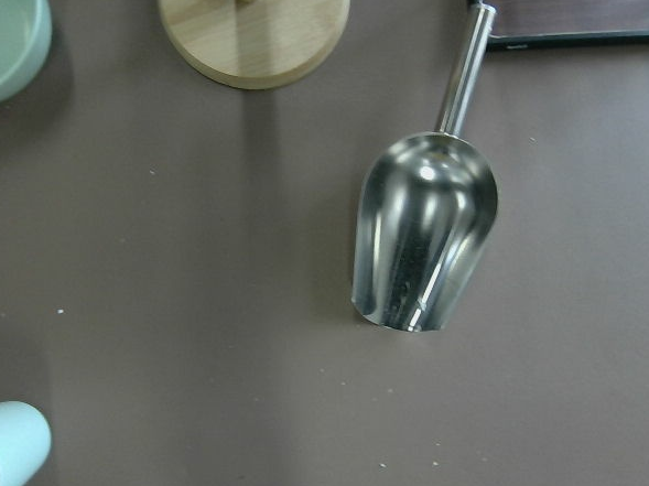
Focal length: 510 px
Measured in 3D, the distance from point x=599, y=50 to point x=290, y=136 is 10.2 inches.
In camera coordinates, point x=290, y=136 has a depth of 15.7 inches.
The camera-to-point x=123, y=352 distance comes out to 15.2 inches.
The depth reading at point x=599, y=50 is 16.0 inches.
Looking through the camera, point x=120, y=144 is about 15.6 inches away.
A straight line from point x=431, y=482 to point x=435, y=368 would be 3.3 inches long.
